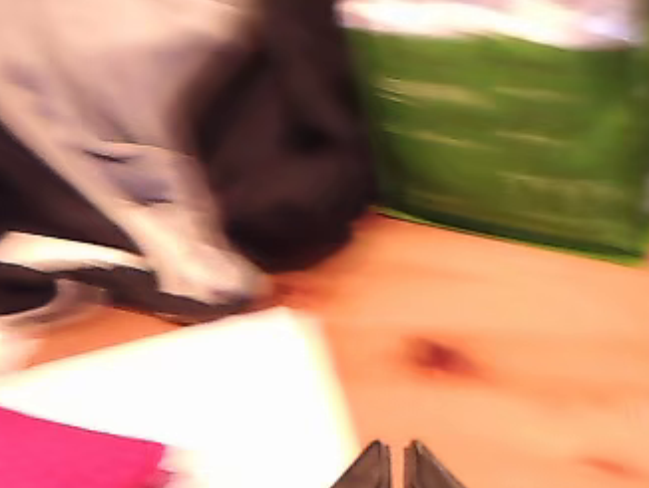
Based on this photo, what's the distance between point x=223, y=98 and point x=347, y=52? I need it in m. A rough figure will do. 0.08 meters
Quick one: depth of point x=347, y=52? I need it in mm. 566 millimeters
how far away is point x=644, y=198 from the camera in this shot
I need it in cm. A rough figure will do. 49 centimeters
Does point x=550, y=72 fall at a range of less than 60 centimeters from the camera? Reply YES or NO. YES
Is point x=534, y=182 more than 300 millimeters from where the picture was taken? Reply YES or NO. YES
